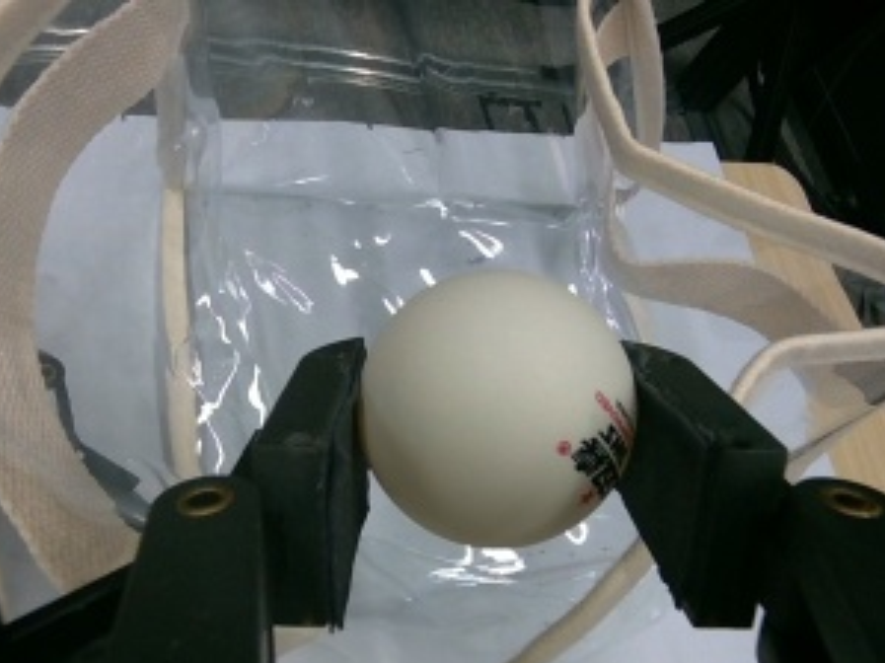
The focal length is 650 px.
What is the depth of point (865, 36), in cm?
115.5
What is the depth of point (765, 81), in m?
1.262
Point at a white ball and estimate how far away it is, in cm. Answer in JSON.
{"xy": [495, 395], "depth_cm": 7.9}
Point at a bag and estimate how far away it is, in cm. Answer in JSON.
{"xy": [279, 214], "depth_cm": 32.8}
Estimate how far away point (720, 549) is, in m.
0.073
